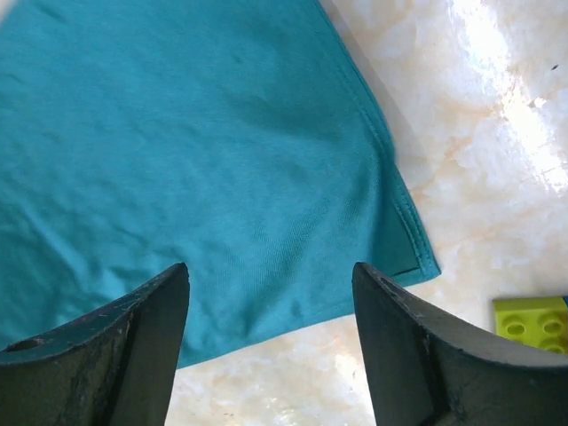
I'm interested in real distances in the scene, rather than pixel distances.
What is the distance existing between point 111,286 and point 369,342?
0.719ft

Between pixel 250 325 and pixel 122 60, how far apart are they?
0.18m

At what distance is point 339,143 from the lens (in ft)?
0.61

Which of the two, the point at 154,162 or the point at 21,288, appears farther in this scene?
the point at 21,288

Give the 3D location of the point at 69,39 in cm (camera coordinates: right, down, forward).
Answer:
(-11.4, -9.2, 20.1)

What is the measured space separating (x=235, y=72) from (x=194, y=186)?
69mm

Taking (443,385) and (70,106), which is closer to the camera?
(443,385)

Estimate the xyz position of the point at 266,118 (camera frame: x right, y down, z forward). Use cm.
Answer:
(-0.9, -4.7, 19.1)

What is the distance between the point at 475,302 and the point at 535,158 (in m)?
0.08

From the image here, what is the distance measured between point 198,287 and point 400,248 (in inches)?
5.23

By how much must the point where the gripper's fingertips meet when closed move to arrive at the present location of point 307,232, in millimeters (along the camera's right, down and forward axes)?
(18, -10, 64)

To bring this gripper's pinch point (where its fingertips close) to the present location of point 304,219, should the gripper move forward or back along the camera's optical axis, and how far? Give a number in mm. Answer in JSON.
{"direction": "forward", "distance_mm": 61}

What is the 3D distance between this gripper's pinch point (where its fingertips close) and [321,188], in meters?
0.07

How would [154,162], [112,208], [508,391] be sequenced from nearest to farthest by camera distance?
[508,391] < [154,162] < [112,208]

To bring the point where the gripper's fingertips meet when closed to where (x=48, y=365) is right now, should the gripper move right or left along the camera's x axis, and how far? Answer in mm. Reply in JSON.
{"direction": "left", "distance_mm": 30}

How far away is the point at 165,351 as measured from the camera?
11.3 cm

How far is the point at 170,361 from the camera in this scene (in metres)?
0.12

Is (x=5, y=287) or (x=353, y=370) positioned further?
(x=5, y=287)

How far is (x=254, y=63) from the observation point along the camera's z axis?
181mm

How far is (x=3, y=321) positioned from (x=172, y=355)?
1.023ft

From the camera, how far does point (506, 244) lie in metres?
0.19

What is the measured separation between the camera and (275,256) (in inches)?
8.93

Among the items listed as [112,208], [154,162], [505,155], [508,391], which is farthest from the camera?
[112,208]

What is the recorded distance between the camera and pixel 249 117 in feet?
0.63

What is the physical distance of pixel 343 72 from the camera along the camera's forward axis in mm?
172

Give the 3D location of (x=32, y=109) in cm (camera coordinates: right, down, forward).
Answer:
(-15.1, -6.2, 22.7)

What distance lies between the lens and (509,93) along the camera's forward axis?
159mm
